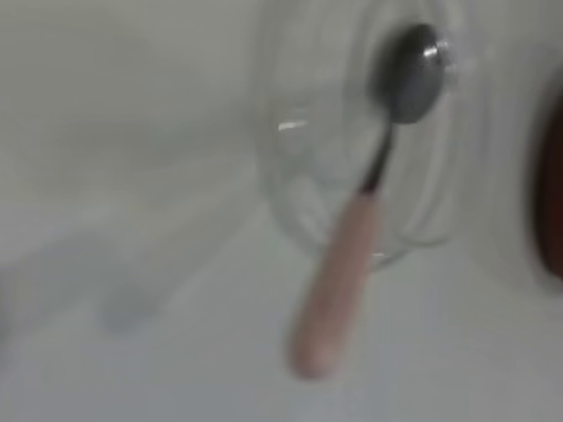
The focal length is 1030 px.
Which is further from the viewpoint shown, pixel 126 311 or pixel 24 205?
pixel 126 311

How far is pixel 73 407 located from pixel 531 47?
23.0 cm

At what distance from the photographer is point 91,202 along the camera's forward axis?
0.218 m

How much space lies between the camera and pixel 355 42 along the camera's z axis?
0.289 metres

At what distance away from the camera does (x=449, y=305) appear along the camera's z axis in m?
0.345

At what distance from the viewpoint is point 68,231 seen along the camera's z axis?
0.701 ft

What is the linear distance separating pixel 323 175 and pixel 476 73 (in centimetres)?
8.9

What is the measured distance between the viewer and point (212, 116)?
246 millimetres

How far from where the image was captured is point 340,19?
283 mm

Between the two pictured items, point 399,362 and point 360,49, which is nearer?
point 360,49

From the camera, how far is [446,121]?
0.332 m

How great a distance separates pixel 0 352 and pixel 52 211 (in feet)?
0.100

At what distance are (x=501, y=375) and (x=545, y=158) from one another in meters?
0.083

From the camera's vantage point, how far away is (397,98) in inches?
12.03

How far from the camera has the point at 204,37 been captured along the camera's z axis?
0.796 ft

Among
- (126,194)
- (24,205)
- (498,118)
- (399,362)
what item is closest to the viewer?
(24,205)

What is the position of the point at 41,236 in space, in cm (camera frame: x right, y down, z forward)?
(-4.9, 0.5, 20.8)

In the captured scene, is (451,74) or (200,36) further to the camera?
(451,74)

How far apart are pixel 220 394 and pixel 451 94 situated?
0.133 metres

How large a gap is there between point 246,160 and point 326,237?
0.134 ft

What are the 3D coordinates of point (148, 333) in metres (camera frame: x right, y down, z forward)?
(-0.030, 0.028, 0.234)

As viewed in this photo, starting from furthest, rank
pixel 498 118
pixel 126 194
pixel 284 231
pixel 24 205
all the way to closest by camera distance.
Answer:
pixel 498 118
pixel 284 231
pixel 126 194
pixel 24 205

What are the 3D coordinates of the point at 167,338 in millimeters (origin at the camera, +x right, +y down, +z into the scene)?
(-27, 30, 239)
